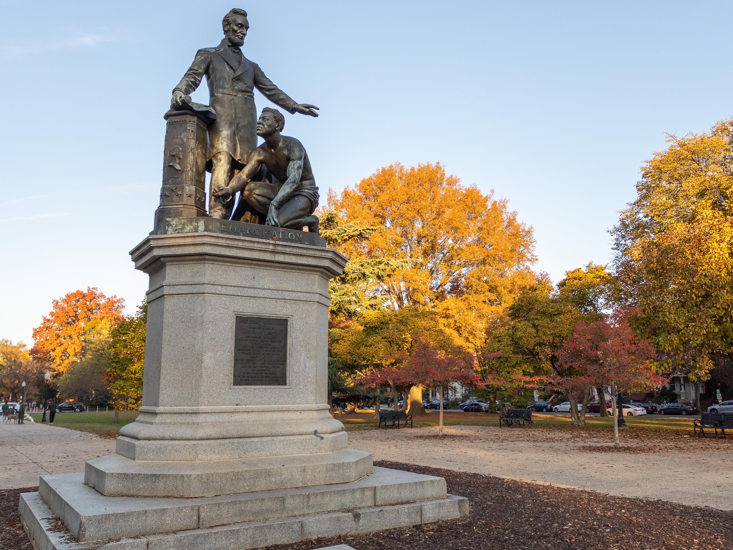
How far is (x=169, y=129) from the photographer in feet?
24.9

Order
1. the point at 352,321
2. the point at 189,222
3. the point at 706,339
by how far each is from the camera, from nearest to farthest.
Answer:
the point at 189,222
the point at 706,339
the point at 352,321

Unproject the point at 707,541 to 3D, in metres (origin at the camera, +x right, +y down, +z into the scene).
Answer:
(3.16, 2.46, 5.41)

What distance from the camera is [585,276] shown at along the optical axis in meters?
31.7

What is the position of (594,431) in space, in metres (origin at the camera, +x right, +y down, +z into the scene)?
(9.55, 6.54, 24.69)

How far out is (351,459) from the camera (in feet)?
20.9

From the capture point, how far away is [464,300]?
101ft

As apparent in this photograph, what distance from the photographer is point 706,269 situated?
19269mm

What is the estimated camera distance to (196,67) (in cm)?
768

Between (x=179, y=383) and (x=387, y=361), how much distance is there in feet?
65.9

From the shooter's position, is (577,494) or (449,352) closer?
(577,494)

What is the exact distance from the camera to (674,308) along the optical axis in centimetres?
2038

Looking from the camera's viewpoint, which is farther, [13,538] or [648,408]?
[648,408]

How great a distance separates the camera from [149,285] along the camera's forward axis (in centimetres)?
735

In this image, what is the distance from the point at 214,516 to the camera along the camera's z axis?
517 cm

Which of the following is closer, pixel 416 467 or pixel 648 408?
pixel 416 467

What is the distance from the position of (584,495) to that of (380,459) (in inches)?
229

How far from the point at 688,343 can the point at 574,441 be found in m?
5.63

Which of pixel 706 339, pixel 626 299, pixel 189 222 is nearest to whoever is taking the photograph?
pixel 189 222

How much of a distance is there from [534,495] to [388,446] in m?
9.77

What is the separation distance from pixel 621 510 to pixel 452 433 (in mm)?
16223

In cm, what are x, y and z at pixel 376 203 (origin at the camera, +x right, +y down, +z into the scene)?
(61, -394, 3290)

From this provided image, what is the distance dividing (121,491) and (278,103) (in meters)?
5.09
